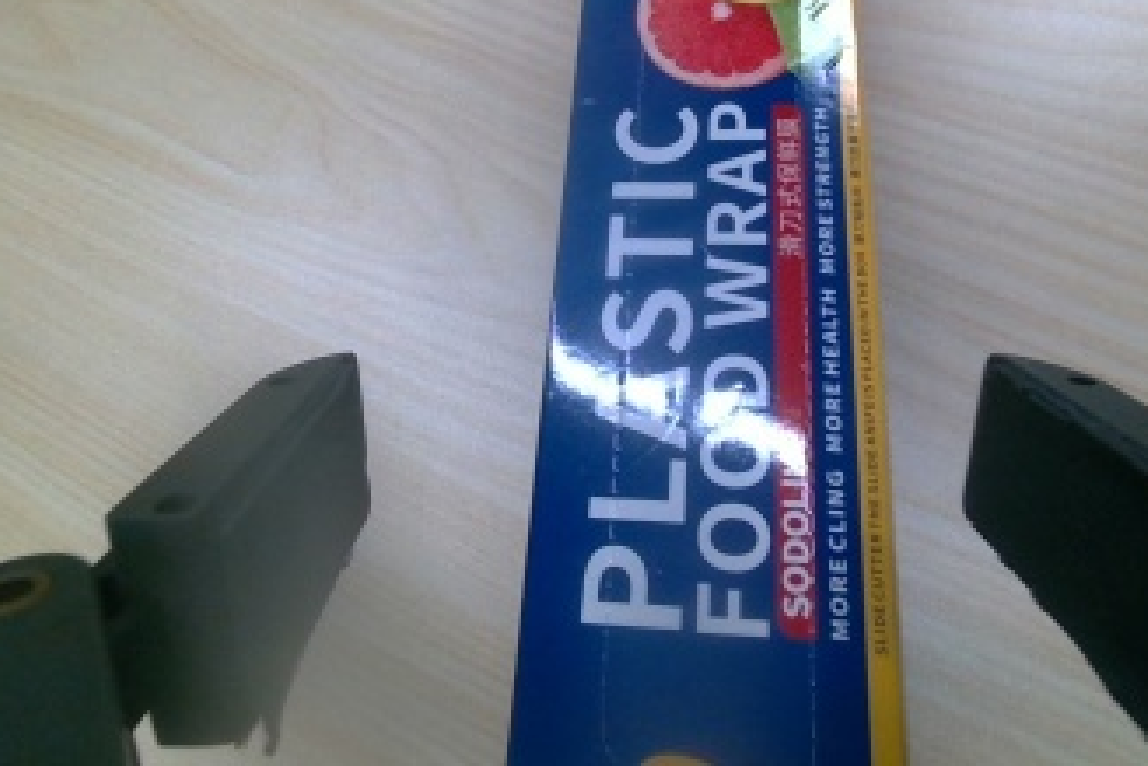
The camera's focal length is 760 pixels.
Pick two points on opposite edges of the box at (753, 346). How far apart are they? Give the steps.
Real span ~ 4.9 cm
Edges: (551, 346), (880, 346)
Apparent span = 880 - 551 = 329 px
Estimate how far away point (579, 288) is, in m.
0.120
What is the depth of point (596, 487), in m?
0.108
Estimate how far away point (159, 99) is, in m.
0.207
